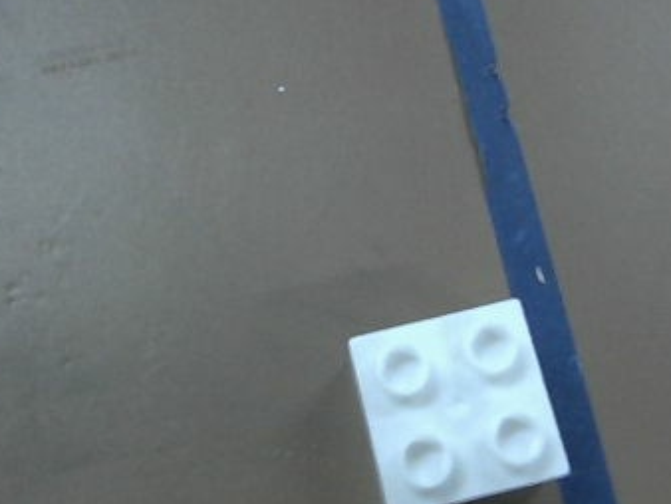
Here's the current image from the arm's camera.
Checking: how far is the spot at pixel column 620, row 118 from my camera right now? Roughly is fine. Tell me briefly.
=> That's 198 mm.
What distance separates the spot at pixel column 139, row 417 from the camera? Roughly is fine. Tell me briefly.
=> Its depth is about 180 mm.
Range to the spot at pixel column 247, row 334? Roughly is fine. Tell me briefly.
=> Roughly 184 mm from the viewpoint.
How far off is the spot at pixel column 394, row 46 from whoever took this picture? Roughly is fine. Tell me briefly.
=> 203 mm.
What distance is the spot at pixel column 205, row 274 from the camera at? Roughly is fine. Tell me briefly.
=> 188 mm or so.
Depth to the spot at pixel column 100, row 177, please. Roughly is fine. Tell me briefly.
=> About 194 mm.
What distance separates the spot at pixel column 26, row 270 from the camera? Roughly is fine. Tell me briefly.
=> Roughly 188 mm.
what's the real distance the spot at pixel column 394, row 46 to the spot at pixel column 100, row 177
Roughly is fine. Tell me briefly.
=> Around 69 mm.
